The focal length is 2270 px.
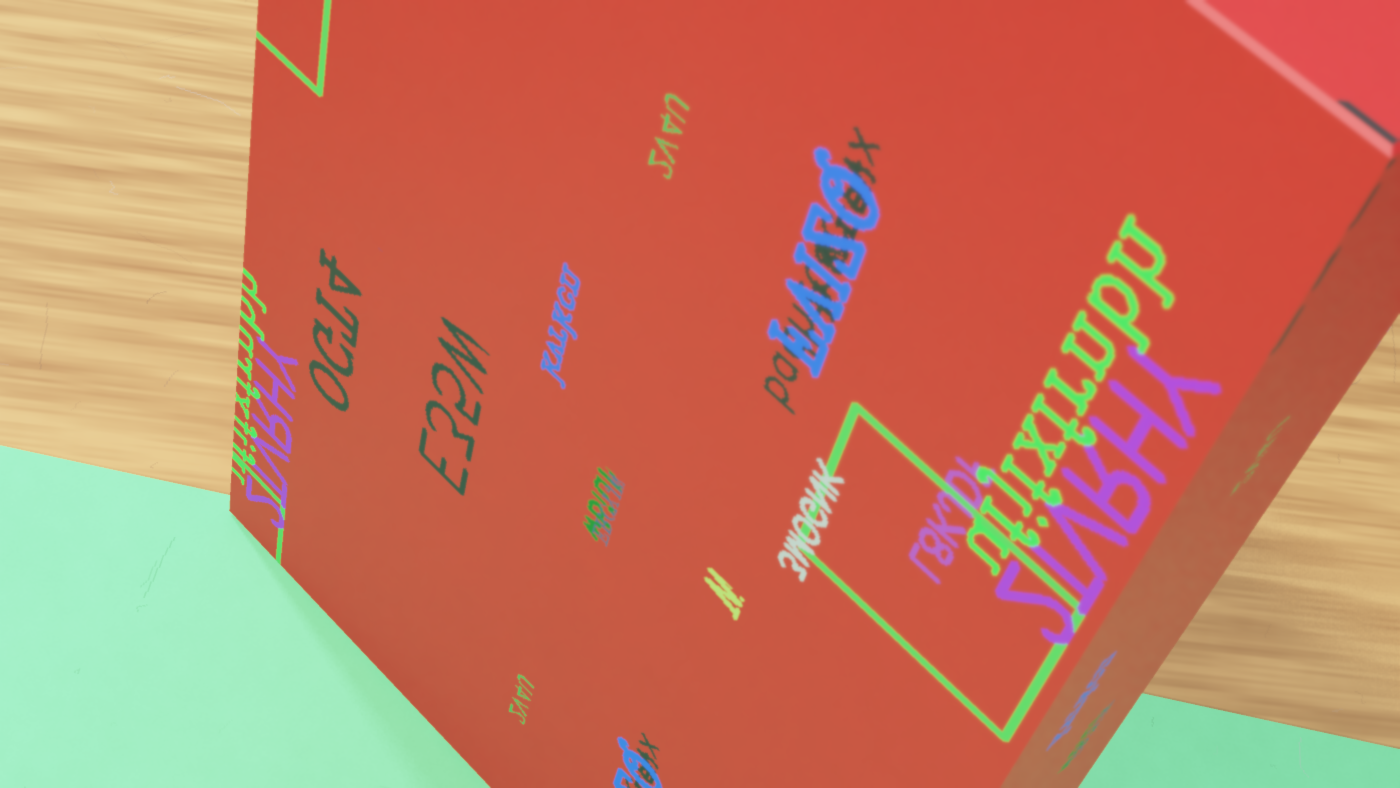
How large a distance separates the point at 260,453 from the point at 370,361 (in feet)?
0.225

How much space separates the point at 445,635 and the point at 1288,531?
0.757 ft

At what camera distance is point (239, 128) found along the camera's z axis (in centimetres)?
59.2

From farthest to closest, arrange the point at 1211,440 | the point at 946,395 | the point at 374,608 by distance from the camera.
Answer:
the point at 374,608
the point at 946,395
the point at 1211,440

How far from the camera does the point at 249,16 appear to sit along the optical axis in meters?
0.617

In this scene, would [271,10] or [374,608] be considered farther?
[374,608]

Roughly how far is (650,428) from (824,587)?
1.57 inches

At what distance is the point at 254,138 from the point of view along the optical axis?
0.421m

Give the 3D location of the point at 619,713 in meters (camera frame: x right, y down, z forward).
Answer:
(-0.015, 0.060, 0.427)

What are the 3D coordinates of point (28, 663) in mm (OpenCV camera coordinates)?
(-143, 58, 484)

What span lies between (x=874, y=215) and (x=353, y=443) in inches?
7.02

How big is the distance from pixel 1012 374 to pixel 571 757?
18.1cm

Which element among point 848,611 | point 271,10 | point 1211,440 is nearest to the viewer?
point 1211,440

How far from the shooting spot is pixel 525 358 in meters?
0.389

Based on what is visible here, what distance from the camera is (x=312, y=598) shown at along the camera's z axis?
0.507 meters

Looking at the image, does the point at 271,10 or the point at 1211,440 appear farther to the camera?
the point at 271,10

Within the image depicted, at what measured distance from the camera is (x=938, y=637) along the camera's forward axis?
341 mm

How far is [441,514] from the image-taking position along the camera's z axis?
44.1 centimetres

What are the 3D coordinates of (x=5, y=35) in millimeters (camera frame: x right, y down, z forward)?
(-182, -94, 596)

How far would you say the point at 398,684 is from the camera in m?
0.495

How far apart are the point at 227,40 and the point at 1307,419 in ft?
1.219

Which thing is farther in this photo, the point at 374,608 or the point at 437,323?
the point at 374,608

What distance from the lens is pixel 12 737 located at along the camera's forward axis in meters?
0.473
